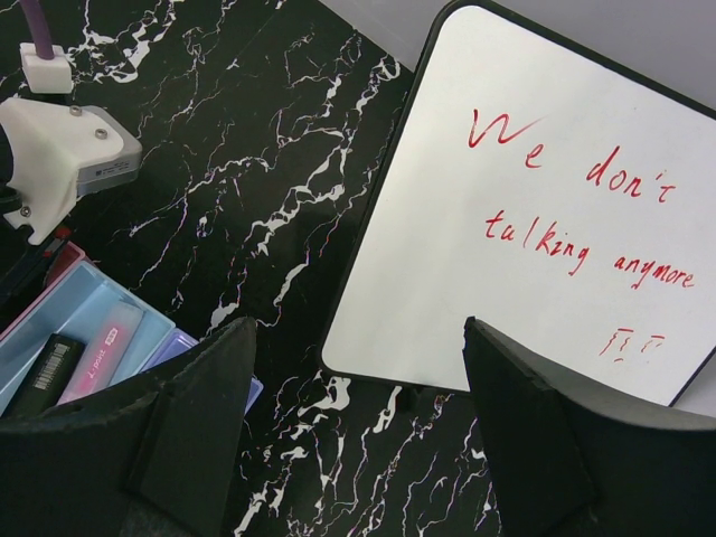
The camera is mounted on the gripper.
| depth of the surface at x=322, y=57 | 18.3 inches |
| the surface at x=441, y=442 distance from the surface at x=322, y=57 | 16.4 inches |
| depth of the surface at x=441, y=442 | 16.9 inches |
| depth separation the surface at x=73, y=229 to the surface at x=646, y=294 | 2.1 inches |
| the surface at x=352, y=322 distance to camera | 14.1 inches |
